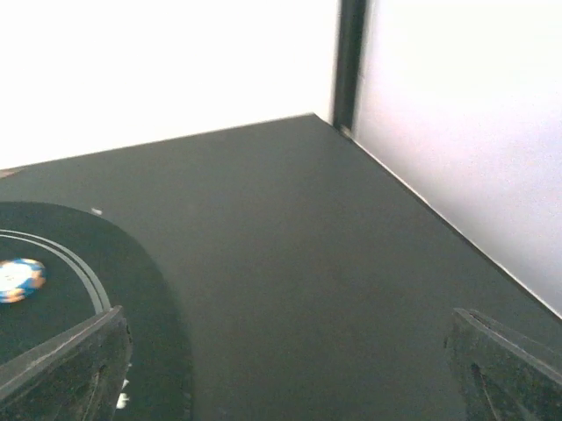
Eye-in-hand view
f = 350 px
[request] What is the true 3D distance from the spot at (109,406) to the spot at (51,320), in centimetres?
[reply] Around 20.4 centimetres.
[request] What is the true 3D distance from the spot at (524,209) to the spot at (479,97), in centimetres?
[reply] Around 11.1 centimetres.
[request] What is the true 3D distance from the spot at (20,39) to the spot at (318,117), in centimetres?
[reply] Around 37.7 centimetres.
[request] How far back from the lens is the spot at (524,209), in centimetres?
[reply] Somewhere near 30.1 centimetres.
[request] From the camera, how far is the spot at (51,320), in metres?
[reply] About 0.247 metres from the camera.
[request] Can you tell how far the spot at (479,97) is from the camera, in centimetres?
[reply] 32.1 centimetres.
